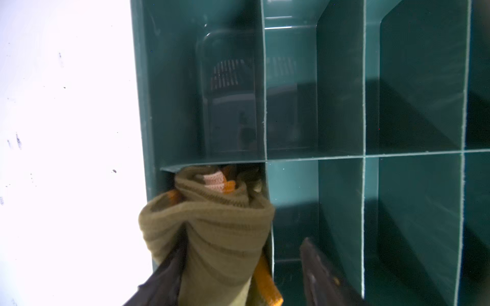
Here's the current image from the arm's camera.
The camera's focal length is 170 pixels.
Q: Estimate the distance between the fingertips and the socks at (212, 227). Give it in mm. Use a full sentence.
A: The socks at (212, 227) lie roughly 31mm from the fingertips.
